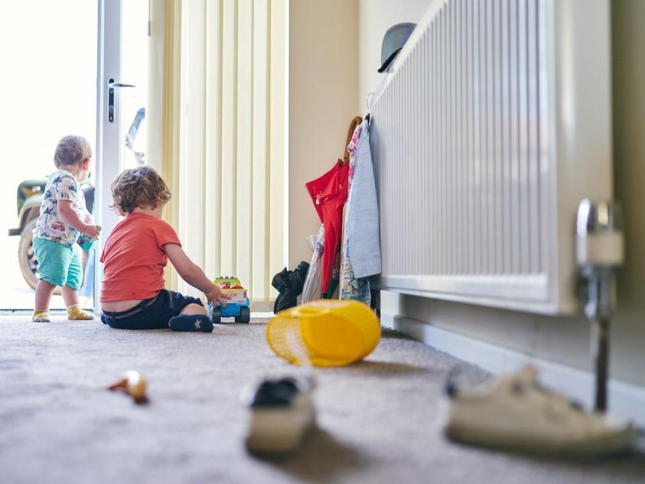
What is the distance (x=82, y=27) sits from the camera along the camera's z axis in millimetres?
3600

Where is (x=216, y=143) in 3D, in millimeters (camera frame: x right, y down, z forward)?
(-536, -499, 3260)

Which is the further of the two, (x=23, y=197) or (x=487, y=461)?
(x=23, y=197)

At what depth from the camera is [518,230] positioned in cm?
107

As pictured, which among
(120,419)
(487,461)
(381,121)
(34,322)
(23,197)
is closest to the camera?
(487,461)

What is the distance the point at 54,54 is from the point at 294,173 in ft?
5.71

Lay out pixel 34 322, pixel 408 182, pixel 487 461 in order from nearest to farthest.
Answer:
pixel 487 461 < pixel 408 182 < pixel 34 322

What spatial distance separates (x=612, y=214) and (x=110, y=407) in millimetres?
795

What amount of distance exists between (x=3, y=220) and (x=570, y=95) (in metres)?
4.02

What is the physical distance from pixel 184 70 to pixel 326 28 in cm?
76

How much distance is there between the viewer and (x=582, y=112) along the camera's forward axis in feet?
3.10

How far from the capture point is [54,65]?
382 centimetres

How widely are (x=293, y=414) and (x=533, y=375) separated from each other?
1.02 ft

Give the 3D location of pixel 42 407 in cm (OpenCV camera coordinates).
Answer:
(-44, 26, 102)

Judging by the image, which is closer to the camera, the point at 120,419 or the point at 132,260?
the point at 120,419

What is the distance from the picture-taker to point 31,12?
381 cm

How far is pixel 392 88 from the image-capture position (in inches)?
79.7

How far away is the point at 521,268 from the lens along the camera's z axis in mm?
1059

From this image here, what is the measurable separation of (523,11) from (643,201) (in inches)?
14.3

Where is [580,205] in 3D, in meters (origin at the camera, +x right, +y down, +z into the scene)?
(0.36, -0.05, 0.90)

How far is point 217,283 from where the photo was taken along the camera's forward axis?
2893 millimetres

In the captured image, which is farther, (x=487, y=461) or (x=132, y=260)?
(x=132, y=260)

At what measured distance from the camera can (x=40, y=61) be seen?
390 centimetres
